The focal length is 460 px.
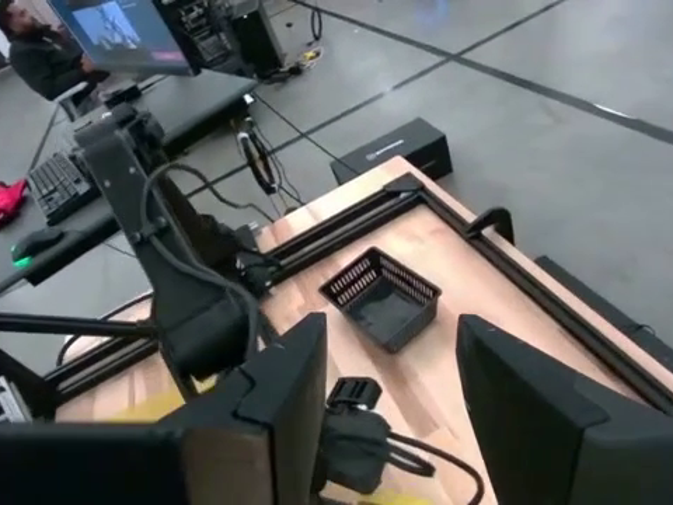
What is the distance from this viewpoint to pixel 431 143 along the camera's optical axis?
2.152 meters

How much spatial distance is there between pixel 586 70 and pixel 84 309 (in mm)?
3069

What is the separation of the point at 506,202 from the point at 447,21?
7.854 feet

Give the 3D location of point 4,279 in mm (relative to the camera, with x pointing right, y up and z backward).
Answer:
(-730, -61, -1015)

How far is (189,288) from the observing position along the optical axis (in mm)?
361

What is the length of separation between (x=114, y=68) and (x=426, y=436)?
4.204 ft

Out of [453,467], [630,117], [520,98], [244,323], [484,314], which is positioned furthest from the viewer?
[520,98]

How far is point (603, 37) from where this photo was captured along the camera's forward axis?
8.937 feet

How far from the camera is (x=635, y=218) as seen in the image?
5.617ft

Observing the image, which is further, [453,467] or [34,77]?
[34,77]

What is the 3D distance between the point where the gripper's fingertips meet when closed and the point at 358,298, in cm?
60.3

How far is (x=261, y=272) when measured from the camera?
0.790 m

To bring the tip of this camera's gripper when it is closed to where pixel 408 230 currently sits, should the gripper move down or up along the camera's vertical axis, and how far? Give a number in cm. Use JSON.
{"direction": "up", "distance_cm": 5.6}

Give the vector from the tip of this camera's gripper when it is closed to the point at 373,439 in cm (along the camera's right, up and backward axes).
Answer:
(1.8, -13.8, -27.1)

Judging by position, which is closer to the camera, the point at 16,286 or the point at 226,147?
the point at 16,286

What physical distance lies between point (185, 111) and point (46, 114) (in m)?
4.973

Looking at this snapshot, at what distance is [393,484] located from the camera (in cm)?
49.7

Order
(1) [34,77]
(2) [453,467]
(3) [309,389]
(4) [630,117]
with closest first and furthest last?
1. (3) [309,389]
2. (2) [453,467]
3. (4) [630,117]
4. (1) [34,77]

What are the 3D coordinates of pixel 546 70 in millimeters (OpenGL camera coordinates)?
(1261, 1090, -2684)

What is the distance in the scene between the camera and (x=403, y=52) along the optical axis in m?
3.570

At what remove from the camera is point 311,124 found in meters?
3.194

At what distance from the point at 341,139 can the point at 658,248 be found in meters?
1.883

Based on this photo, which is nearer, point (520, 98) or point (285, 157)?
point (520, 98)

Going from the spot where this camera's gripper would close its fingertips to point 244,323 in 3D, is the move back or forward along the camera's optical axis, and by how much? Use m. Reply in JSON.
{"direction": "forward", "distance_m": 0.242}

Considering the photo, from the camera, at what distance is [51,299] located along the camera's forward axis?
8.582ft

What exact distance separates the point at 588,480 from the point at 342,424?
14.27 inches

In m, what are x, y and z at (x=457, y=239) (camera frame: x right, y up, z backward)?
(0.196, 0.021, -0.729)
